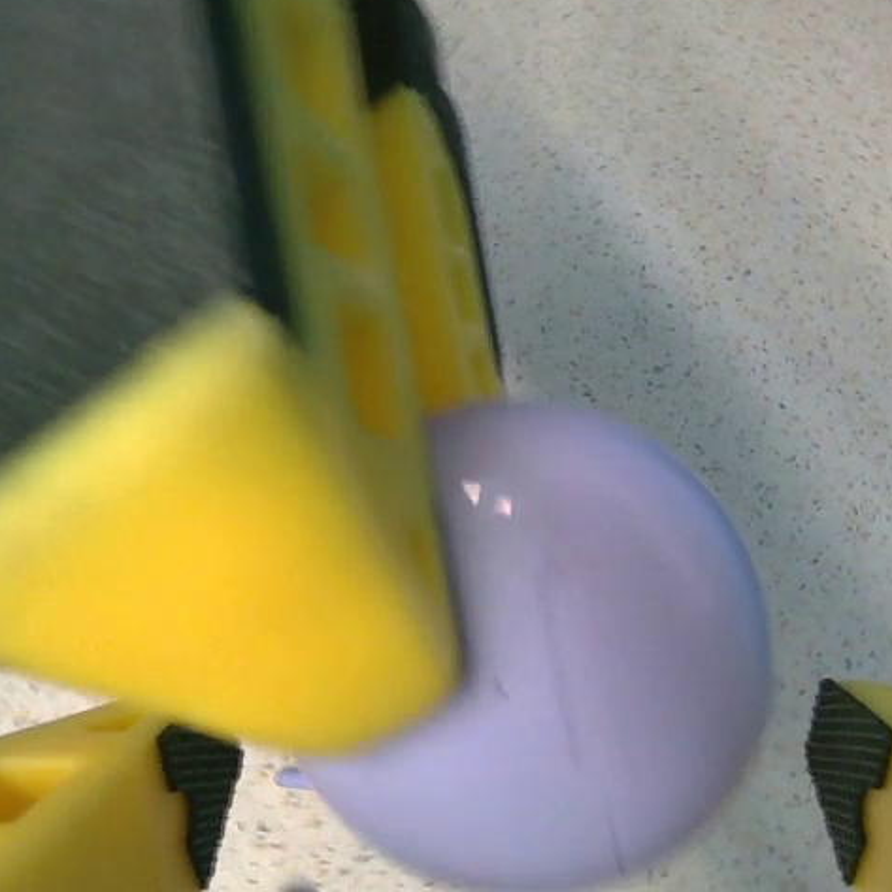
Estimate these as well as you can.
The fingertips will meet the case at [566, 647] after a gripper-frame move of 0.3 centimetres right, 2.9 centimetres up and 1.9 centimetres back.
